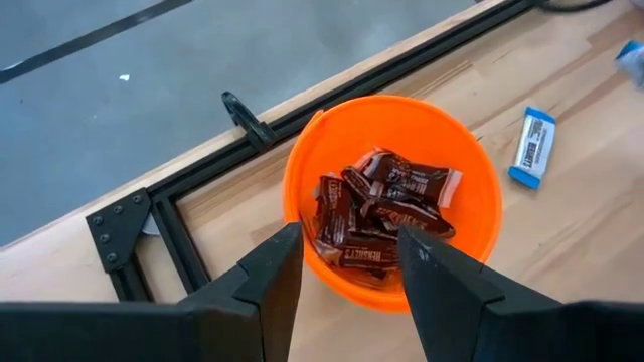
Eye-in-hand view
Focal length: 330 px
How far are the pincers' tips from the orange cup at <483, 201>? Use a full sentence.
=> Right now, the orange cup at <483, 201> is 6.3 in from the gripper tips.
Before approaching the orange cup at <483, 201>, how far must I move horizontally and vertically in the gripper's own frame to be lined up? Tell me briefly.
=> Move 4.1 in right and 1.4 in down.
